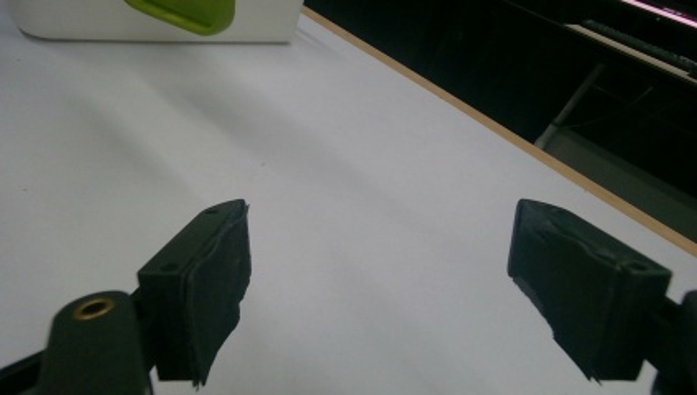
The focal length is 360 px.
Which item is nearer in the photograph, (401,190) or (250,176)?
(250,176)

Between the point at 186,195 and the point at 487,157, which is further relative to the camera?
the point at 487,157

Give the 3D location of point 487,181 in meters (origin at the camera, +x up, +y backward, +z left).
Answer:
(0.014, -0.332, -0.130)

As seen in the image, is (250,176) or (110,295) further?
(250,176)

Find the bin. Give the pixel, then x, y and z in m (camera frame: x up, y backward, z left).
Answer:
[165,33], at (0.154, -0.334, 0.172)

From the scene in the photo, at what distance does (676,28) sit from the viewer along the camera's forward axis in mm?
1275

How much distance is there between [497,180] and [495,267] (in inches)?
4.85

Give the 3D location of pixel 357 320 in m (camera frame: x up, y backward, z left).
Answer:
(-0.062, -0.180, -0.005)

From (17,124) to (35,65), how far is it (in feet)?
0.254

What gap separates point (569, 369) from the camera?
19.7 cm

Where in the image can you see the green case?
(184, 15)

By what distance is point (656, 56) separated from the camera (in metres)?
1.134

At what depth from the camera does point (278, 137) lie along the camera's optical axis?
0.281 meters

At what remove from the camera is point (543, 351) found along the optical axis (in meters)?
0.201

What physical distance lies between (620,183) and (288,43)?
158.8cm

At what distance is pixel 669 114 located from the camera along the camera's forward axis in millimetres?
1390

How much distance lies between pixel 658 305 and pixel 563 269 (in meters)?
0.016

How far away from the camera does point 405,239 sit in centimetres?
23.7

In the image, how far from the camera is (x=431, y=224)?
10.16 inches
